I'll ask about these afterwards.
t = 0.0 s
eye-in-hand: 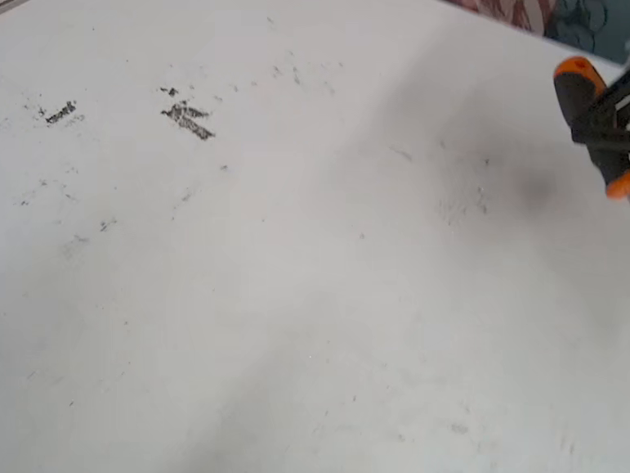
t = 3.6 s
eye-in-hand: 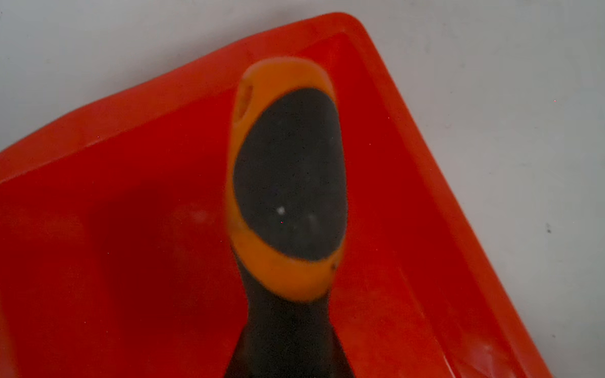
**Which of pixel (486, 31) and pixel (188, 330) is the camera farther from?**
Pixel (486, 31).

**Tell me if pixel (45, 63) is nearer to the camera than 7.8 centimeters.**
No.

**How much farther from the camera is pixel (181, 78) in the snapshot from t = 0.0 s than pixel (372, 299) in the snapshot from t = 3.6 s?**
28.3 centimeters.

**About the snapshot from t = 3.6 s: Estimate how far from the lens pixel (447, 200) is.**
10.6 centimeters.

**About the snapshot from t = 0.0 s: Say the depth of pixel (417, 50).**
48.7 centimeters.

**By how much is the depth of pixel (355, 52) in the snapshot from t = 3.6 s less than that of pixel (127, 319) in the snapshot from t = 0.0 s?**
19.0 centimeters.

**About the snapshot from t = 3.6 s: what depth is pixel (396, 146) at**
11.4 centimeters.

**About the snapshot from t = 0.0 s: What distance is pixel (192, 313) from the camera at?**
30.6 centimeters.

